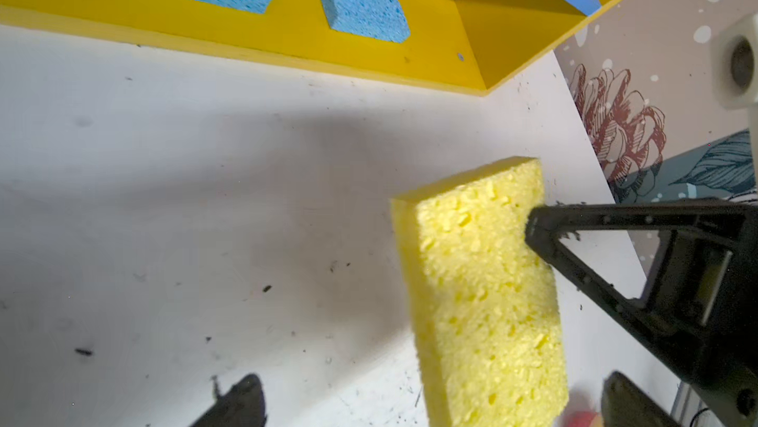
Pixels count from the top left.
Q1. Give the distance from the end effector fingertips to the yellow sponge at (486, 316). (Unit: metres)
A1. 0.055

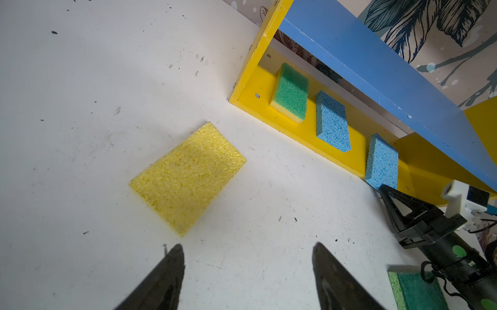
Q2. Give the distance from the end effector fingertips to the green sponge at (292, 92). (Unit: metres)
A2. 0.301

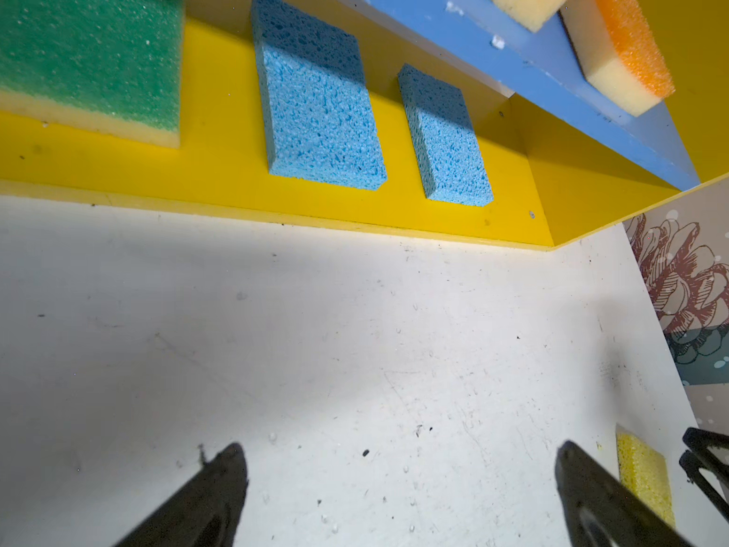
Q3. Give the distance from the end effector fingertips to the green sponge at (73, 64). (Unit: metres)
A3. 0.192

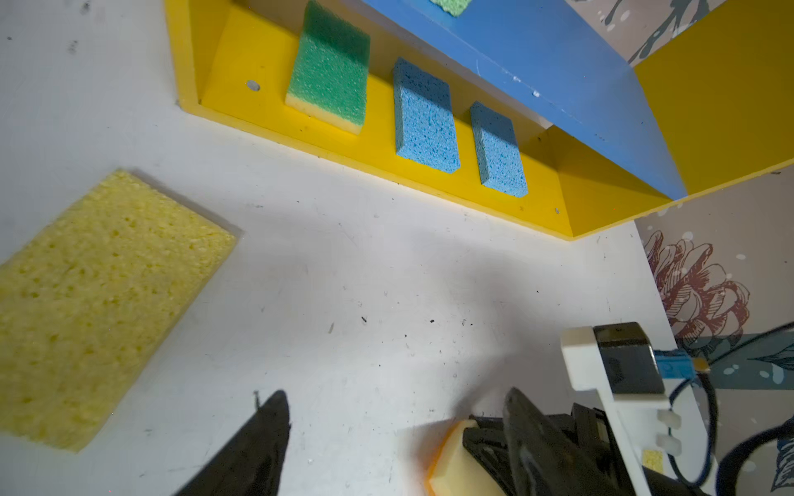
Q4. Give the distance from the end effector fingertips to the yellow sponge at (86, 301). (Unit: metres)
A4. 0.169

